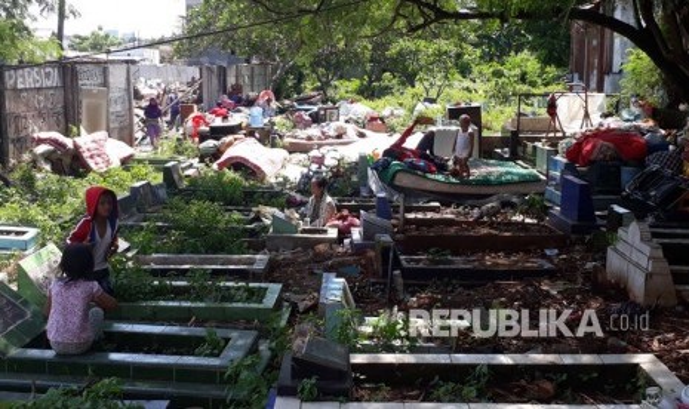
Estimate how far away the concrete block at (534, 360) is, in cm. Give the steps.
Opposite edges: (507, 360), (563, 360)
True span: about 36.2 cm
Span in the image = 563 - 507 = 56 px
Focal length: about 800 px
Distance from the camera = focal length * true span / span in the image = 800 * 36.2 / 56 = 517.1 cm
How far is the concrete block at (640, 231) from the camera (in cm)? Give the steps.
Opposite edges: (627, 231), (650, 231)
True span: about 21.7 cm
Span in the image = 650 - 627 = 23 px
Distance from the camera = focal length * true span / span in the image = 800 * 21.7 / 23 = 754.8 cm
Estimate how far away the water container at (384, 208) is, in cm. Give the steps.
Opposite edges: (383, 193), (383, 219)
True span: about 34.2 cm
Span in the image = 219 - 193 = 26 px
Distance from the camera = focal length * true span / span in the image = 800 * 34.2 / 26 = 1052.3 cm
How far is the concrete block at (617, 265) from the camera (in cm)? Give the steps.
Opposite edges: (616, 249), (615, 282)
True span: about 33.2 cm
Span in the image = sqrt((616 - 615)^2 + (282 - 249)^2) = 33 px
Distance from the camera = focal length * true span / span in the image = 800 * 33.2 / 33 = 804.8 cm
